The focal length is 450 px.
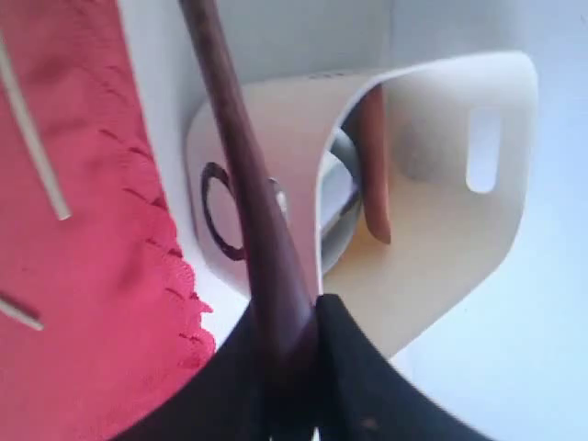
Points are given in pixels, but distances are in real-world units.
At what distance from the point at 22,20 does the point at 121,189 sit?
4.07 inches

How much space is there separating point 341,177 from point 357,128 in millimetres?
54

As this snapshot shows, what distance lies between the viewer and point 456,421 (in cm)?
6.5

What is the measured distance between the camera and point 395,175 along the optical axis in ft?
1.51

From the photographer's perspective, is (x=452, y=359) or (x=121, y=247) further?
(x=452, y=359)

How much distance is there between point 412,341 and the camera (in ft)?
1.00

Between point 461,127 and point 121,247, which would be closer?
point 121,247

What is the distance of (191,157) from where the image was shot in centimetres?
31.2

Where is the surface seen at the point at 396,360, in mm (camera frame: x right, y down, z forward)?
(130, 198, 569)

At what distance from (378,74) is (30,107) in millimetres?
184

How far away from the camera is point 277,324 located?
0.306ft

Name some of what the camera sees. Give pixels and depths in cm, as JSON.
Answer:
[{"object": "dark wooden spoon", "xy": [243, 165], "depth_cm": 11.5}, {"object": "brown plate", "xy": [375, 175], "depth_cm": 37.0}, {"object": "cream bin", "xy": [441, 249], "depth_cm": 39.7}]

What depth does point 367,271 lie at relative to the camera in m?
0.38

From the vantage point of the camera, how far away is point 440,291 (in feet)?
1.15

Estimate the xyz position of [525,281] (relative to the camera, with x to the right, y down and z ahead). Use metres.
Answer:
(0.222, 0.075, 0.434)

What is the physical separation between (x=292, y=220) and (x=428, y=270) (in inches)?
7.68

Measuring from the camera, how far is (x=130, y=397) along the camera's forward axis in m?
0.32
